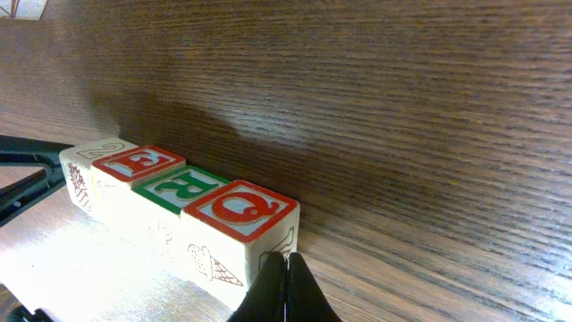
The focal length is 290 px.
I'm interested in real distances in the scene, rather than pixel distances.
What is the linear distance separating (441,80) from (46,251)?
42.8cm

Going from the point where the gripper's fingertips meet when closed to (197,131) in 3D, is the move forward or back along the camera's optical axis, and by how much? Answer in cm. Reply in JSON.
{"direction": "forward", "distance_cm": 3.1}

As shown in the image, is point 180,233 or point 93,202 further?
point 93,202

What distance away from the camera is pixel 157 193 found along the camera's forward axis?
10.9 cm

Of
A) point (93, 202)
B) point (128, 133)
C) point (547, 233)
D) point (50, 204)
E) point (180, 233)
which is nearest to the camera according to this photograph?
point (547, 233)

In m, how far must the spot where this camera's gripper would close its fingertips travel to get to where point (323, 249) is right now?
0.021

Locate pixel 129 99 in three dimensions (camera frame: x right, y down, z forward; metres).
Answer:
(-0.078, -0.030, 0.146)

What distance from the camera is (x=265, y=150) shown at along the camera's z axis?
10.9cm

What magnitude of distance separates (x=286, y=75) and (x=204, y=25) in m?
0.039

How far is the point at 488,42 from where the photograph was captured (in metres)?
0.064

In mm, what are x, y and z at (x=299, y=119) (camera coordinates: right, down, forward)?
(5, -13, 97)

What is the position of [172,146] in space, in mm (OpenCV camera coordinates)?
(-53, -7, 139)

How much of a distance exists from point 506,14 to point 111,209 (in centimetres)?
14.6

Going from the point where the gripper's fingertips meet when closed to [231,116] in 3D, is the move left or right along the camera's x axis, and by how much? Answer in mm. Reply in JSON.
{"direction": "left", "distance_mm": 20}

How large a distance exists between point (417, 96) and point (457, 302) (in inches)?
2.51

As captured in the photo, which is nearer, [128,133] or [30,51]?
[128,133]

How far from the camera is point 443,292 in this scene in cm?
8.9

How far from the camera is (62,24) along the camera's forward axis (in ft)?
0.518

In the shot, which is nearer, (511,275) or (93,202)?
(511,275)

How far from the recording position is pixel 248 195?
0.107m

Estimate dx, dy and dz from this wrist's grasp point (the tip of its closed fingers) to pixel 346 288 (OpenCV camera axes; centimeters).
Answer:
(2.4, 1.4, 1.4)

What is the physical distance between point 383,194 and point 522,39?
0.050m

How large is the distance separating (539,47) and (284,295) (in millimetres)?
83

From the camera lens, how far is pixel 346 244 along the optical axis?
0.103 m

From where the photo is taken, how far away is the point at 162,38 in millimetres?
119

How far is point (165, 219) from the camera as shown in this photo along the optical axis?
0.333 feet

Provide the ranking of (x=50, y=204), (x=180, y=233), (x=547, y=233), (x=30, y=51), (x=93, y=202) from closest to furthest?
(x=547, y=233)
(x=180, y=233)
(x=93, y=202)
(x=30, y=51)
(x=50, y=204)
